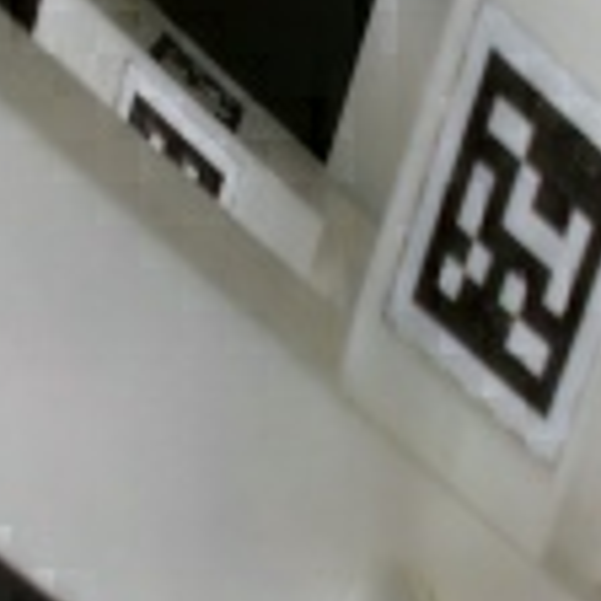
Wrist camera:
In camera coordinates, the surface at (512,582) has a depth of 105 mm.
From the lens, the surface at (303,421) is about 102 mm away.
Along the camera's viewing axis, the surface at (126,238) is 99 mm out.
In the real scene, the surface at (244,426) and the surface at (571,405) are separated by 40 mm, point to point.
